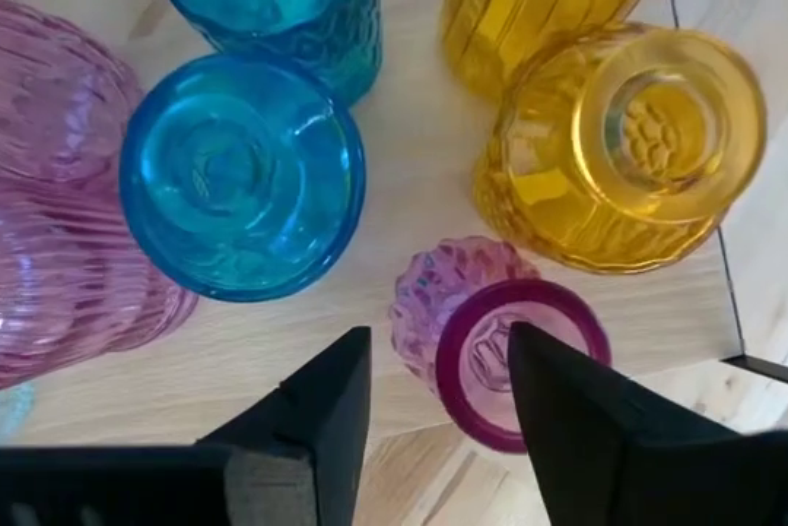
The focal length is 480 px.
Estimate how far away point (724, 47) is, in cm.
11.0
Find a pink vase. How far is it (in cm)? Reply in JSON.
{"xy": [47, 294], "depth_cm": 12.8}
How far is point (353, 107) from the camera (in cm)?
20.8
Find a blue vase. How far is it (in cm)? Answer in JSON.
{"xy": [320, 31], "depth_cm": 13.2}
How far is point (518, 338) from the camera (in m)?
0.097
